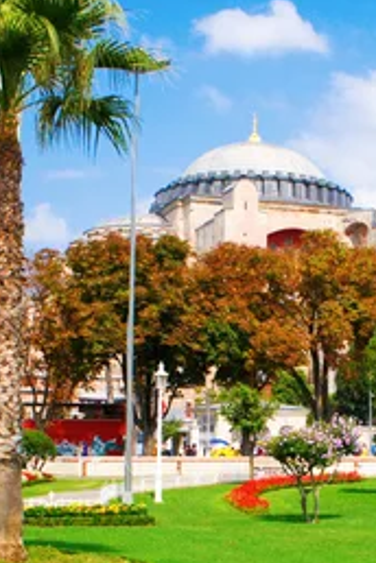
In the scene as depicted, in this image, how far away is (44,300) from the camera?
4374 centimetres

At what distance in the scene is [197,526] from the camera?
21073 mm

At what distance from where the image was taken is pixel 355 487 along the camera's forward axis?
3389 centimetres

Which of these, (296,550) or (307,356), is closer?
(296,550)

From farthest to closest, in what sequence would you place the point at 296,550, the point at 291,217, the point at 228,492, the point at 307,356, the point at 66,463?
1. the point at 291,217
2. the point at 307,356
3. the point at 66,463
4. the point at 228,492
5. the point at 296,550

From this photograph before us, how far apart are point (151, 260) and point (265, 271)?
4.34 m

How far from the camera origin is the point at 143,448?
4565 centimetres

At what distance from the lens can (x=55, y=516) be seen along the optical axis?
21027 mm

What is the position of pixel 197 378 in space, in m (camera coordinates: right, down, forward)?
(0.36, 3.60, 44.83)

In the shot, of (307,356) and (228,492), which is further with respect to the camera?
(307,356)

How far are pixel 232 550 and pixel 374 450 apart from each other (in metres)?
41.9

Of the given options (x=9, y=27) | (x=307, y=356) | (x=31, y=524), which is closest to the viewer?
(x=9, y=27)

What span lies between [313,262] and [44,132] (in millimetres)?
31049

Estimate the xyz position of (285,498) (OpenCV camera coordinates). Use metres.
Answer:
(2.35, 5.28, 29.06)

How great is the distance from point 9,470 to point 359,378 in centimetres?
3378

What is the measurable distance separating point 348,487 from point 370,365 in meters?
4.66

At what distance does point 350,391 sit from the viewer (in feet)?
220

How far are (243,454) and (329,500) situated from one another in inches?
554

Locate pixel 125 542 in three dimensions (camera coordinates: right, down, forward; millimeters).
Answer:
(-938, 3875, 17820)

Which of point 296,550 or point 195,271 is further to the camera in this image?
point 195,271

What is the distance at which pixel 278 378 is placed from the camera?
47.0 meters

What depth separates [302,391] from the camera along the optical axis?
4865 centimetres

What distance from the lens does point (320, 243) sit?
46.7 meters
